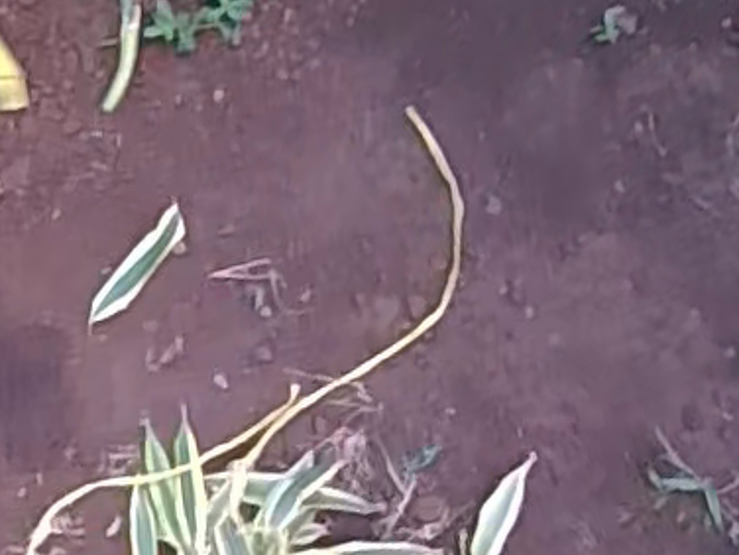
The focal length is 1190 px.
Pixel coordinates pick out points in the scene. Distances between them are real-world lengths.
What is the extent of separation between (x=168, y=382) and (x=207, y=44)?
0.957 feet

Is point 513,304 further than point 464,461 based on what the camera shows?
Yes

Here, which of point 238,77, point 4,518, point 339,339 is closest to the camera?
point 4,518

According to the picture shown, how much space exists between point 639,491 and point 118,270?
1.249ft

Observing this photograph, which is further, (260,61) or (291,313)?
(260,61)

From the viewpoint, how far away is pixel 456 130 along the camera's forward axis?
930mm

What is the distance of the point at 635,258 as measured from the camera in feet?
2.821

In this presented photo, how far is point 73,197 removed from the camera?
876mm

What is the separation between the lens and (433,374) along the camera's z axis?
31.51 inches

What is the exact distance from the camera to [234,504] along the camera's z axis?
739mm

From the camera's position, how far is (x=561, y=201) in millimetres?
892

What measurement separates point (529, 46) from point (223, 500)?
0.445 meters

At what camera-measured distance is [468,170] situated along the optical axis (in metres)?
0.910

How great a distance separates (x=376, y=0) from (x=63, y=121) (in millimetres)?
273

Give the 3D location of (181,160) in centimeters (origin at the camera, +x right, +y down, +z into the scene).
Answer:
(-14.1, -8.8, 89.5)

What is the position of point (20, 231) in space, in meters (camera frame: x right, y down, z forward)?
(-0.256, -0.034, 0.863)

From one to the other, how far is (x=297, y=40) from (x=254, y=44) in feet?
0.115

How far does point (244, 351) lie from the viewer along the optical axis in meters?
0.815

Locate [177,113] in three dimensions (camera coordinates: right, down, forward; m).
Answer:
(-0.148, -0.127, 0.919)

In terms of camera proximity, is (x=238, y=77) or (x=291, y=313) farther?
(x=238, y=77)

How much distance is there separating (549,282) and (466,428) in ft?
0.447

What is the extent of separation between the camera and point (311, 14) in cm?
96.9

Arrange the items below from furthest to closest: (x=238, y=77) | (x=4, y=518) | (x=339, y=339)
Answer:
(x=238, y=77), (x=339, y=339), (x=4, y=518)
